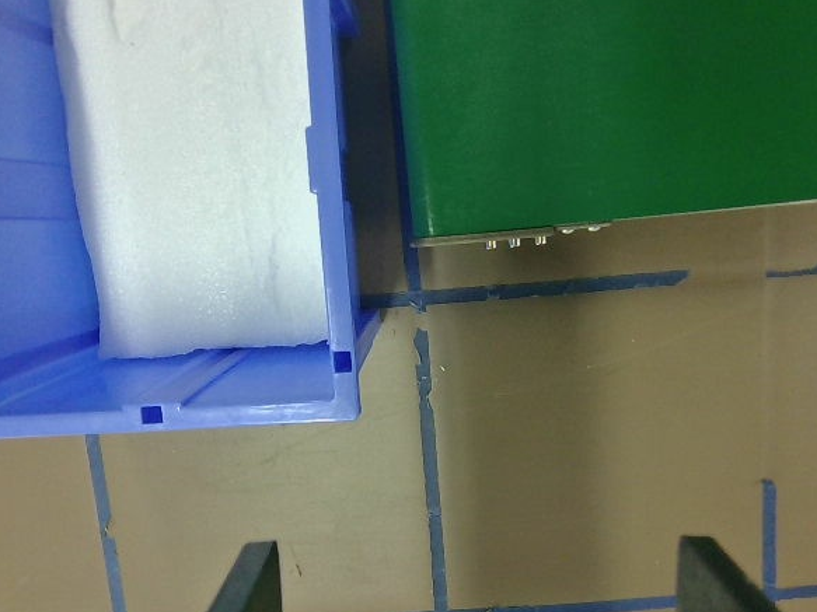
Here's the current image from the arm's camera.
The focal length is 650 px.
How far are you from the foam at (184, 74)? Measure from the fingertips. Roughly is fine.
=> 0.35 meters
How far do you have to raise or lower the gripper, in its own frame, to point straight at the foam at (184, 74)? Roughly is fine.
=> up 0.18 meters
